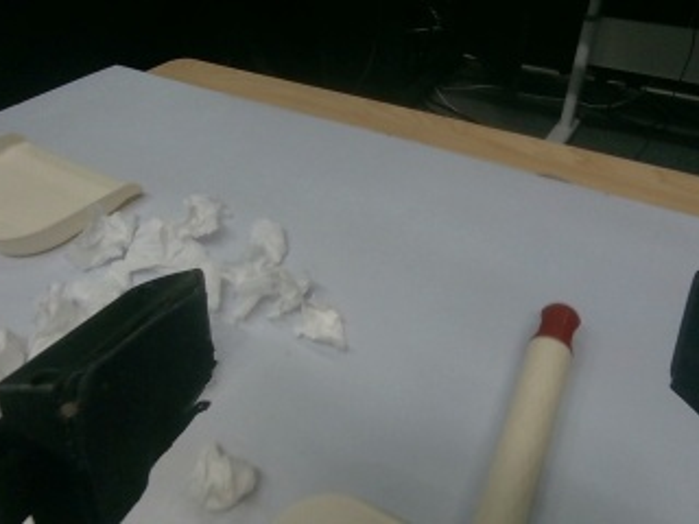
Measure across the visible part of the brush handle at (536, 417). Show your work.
Actual size ≈ 2.0 cm
Edge pixels: (509, 410), (551, 422)
Apparent size = sqrt((551 - 509)^2 + (422 - 410)^2) = 44 px
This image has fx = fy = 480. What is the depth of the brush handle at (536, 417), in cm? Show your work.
Depth = focal length * actual size / apparent size = 480 * 2.0 / 44 = 21.8 cm
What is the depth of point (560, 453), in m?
0.225
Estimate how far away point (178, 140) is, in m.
0.453
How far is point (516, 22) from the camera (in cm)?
157.8
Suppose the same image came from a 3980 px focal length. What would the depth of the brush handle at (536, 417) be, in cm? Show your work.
Depth = focal length * actual size / apparent size = 3980 * 2.0 / 44 = 180.9 cm
